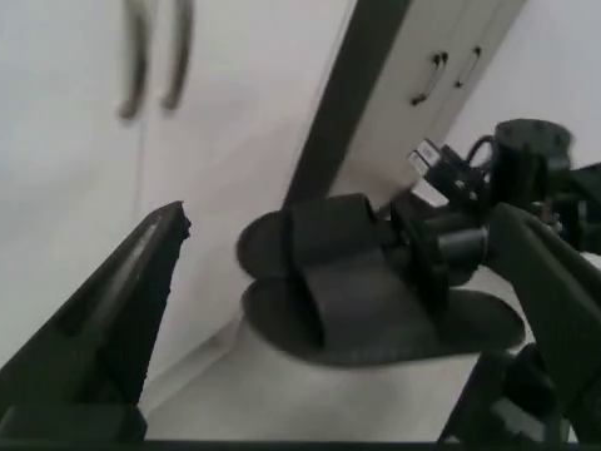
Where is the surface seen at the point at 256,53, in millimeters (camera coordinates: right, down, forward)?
(-48, -182, 433)

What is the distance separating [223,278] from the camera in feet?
2.06

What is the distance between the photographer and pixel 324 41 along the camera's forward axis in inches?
19.83

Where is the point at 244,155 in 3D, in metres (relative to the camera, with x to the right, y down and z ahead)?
(-0.070, -0.086, 0.505)

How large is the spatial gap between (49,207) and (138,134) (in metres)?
0.09

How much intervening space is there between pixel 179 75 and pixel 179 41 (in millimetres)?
29

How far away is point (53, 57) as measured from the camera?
0.26m

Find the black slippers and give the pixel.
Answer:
(346, 282)

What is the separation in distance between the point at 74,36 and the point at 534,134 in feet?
1.08

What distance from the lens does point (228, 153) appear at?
1.556 ft

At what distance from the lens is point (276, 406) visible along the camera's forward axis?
908mm

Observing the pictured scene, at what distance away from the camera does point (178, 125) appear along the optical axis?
0.38 metres

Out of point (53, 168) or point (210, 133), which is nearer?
point (53, 168)

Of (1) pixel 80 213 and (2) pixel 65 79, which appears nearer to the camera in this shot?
(2) pixel 65 79

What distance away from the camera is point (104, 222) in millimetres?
366

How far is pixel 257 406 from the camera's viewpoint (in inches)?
35.33

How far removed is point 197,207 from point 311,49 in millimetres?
237

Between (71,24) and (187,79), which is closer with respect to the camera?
(71,24)
